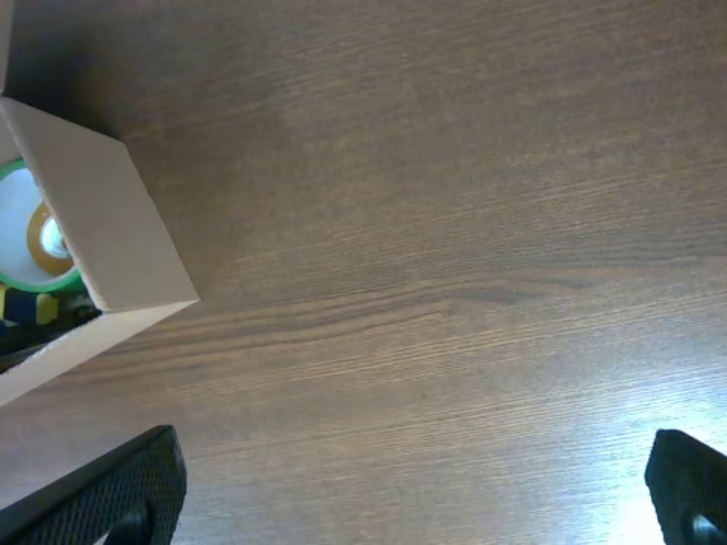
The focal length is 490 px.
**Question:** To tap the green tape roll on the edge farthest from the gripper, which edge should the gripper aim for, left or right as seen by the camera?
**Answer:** Left

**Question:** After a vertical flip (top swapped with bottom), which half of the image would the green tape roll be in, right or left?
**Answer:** Left

